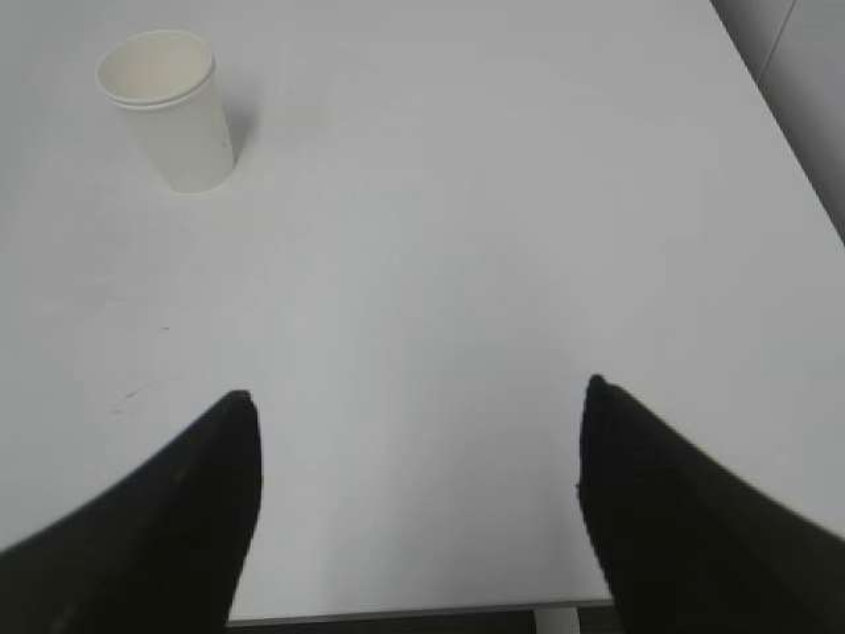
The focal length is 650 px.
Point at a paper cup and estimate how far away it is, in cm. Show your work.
Location: (168, 111)
Endpoints: (137, 135), (214, 82)
Span in the image = √((214 − 137)² + (135 − 82)²) = 93 px
Real span ≈ 5.9 cm
Distance from the camera = focal length × real span / span in the image = 650 × 5.9 / 93 = 41.2 cm
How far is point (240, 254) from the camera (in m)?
0.431
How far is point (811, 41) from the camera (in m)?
0.511
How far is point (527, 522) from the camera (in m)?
0.327
